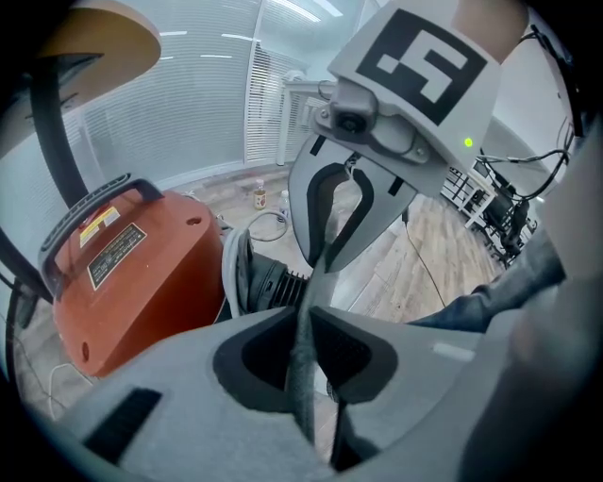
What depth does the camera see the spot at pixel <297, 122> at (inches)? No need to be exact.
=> 44 inches
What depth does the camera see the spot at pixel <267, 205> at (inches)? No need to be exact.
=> 33 inches
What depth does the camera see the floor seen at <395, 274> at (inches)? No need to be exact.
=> 27 inches
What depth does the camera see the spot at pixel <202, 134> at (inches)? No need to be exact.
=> 29 inches
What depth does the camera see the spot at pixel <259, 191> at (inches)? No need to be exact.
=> 29 inches
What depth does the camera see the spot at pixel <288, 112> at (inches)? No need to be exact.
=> 38 inches
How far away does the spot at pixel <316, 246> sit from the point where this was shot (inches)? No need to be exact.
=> 5 inches
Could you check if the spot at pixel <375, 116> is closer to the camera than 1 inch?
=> no
